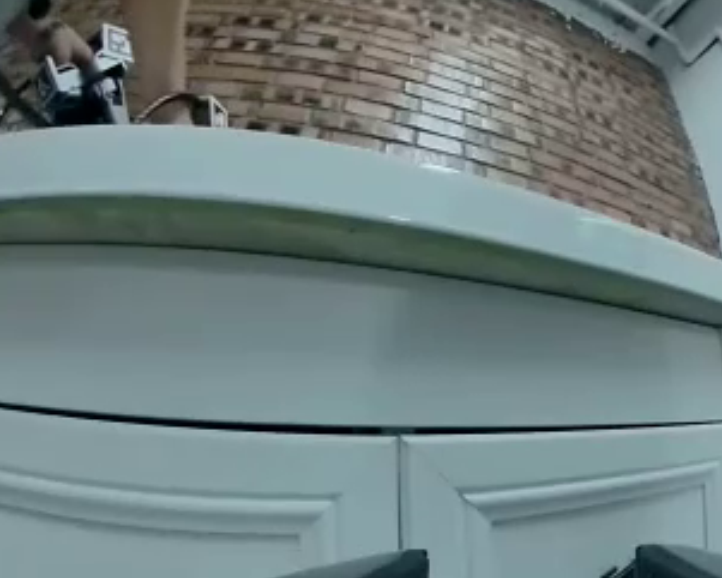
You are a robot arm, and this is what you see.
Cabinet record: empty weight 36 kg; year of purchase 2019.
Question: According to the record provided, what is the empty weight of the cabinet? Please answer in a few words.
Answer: 36 kg

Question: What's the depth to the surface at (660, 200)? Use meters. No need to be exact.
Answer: 0.94

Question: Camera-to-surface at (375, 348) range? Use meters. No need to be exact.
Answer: 0.20

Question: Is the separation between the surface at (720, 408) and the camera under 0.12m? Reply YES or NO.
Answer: NO

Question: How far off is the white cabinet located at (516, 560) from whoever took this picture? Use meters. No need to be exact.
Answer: 0.15

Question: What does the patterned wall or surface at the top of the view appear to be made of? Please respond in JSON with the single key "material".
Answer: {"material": "brick or brick-like tile"}

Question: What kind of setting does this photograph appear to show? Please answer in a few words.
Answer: An indoor room, facing a cabinet

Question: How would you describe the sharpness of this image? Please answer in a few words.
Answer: Rather soft and slightly blurry

